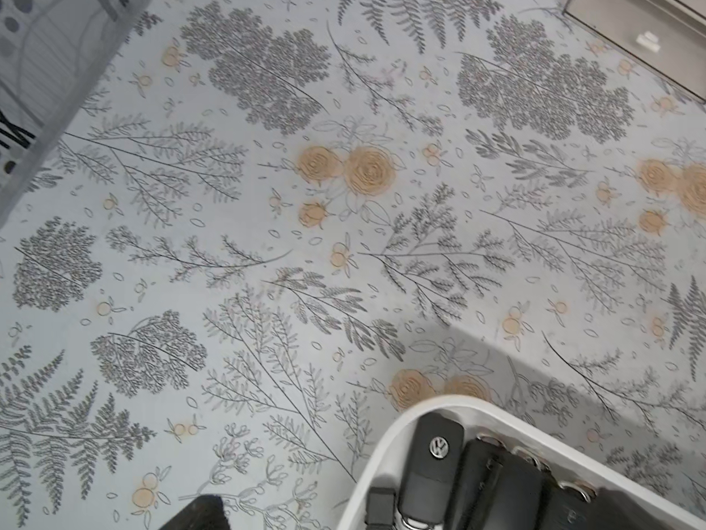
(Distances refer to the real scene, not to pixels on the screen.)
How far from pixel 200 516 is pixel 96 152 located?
0.31m

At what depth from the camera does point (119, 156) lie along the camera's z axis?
0.32m

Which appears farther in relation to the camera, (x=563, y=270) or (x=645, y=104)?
(x=645, y=104)

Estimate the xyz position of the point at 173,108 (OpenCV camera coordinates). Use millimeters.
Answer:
(-137, -114, 331)

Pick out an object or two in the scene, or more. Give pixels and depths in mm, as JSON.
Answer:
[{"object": "Volkswagen key", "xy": [439, 446], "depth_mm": 244}]

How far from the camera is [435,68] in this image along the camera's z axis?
331 millimetres

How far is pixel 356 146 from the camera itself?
317 millimetres

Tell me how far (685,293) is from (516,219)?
14.7cm

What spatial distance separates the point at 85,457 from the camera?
271 mm

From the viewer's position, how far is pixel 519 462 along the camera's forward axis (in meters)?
0.23

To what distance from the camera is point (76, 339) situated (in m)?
0.29

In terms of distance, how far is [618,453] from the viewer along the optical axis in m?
0.25

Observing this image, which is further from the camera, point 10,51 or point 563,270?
point 10,51

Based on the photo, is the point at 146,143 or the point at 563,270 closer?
the point at 563,270

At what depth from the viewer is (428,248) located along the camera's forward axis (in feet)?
0.96

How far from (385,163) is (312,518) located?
9.82 inches

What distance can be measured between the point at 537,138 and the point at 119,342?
352mm

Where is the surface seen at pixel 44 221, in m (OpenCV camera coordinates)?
(-0.220, -0.028, 0.313)
